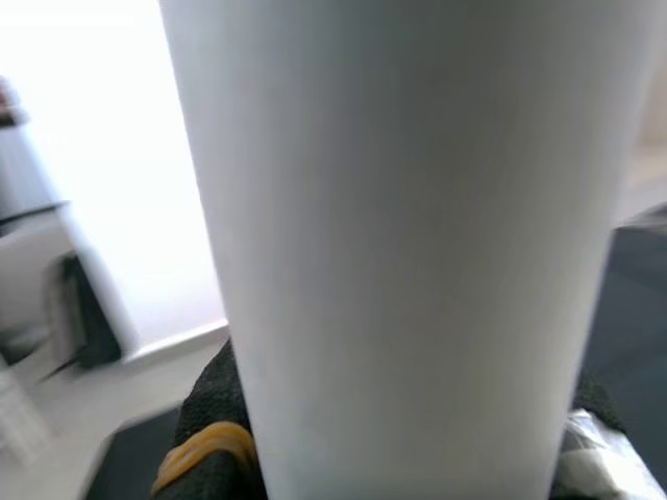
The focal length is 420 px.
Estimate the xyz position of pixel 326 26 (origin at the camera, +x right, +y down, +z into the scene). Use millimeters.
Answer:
(-1, -21, 41)

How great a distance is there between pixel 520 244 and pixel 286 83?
0.032 m

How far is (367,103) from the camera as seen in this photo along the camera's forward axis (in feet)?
0.138

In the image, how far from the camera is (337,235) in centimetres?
4.8

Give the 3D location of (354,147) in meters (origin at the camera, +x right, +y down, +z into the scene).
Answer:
(0.002, -0.010, 0.044)

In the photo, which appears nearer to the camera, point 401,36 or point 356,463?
point 401,36

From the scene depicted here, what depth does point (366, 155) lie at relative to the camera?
44 millimetres

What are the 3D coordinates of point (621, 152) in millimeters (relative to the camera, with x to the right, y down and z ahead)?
(34, -11, 50)

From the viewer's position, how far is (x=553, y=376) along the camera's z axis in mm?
61

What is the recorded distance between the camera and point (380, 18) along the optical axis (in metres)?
0.040

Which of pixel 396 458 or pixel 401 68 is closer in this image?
pixel 401 68

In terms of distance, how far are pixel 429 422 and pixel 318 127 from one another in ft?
0.138

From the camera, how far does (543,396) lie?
0.202ft

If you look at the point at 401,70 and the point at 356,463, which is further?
the point at 356,463

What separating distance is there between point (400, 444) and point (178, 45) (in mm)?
59

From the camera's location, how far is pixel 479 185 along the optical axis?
4.6 centimetres

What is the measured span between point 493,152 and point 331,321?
0.027 m

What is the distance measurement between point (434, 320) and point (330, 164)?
22mm

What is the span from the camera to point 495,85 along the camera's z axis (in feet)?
0.138

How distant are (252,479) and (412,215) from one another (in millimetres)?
50

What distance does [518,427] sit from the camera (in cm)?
6.2
